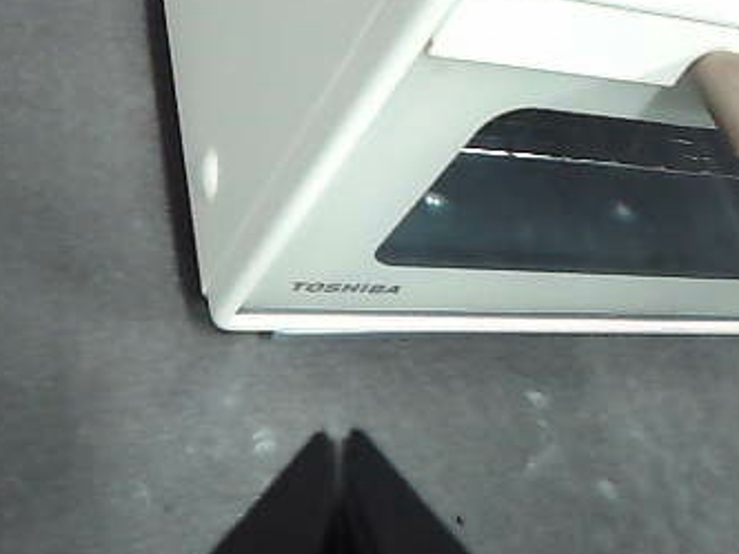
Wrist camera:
Identify the one closer to the camera: point (480, 351) or point (333, 552). Point (333, 552)
If I'm looking through this camera, how far away is point (476, 331), in millimetres? 398 millimeters
If you measured from the camera, would point (571, 455) or point (367, 286) be closer? Point (367, 286)
Can you tell how far point (631, 517) is from the camera, in millimetres? 420 millimeters
Straight-line distance, point (631, 517) to point (518, 309), in millimetres? 102 millimeters
Guess how far point (518, 309) is from the lens. [millimetres] 392 millimeters
What's the straight distance from point (476, 331) over to point (571, 455), in millimetres? 72 millimeters
